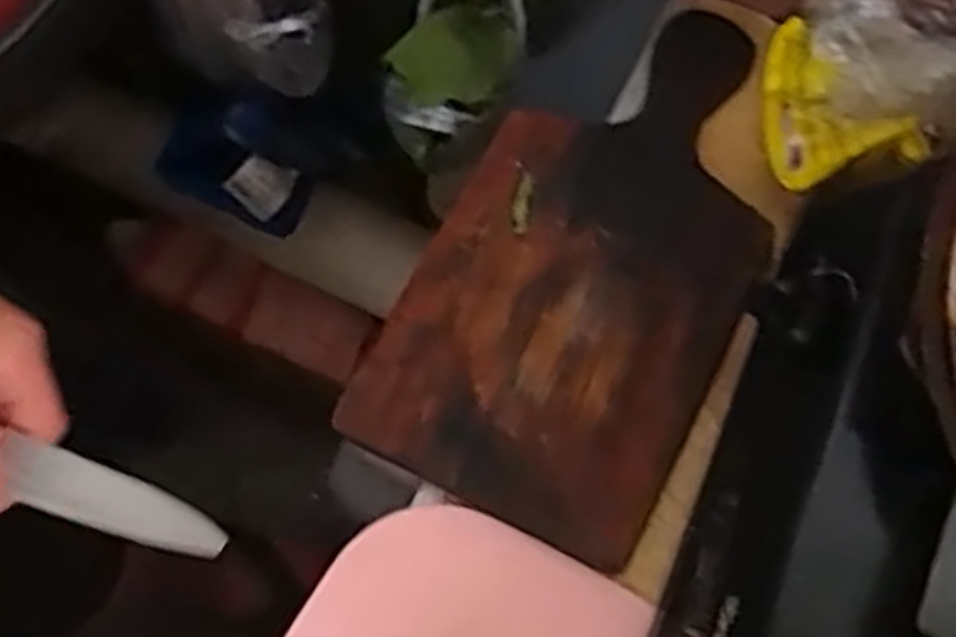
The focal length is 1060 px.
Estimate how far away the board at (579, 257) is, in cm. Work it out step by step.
Opposite edges: (717, 16), (469, 506)
Actual span ≈ 32.3 cm
Span in pixels = √((717 − 469)² + (506 − 16)²) = 549 px
Distance = focal length × actual span ÷ span in pixels = 1060 × 32.3 ÷ 549 = 62.4 cm
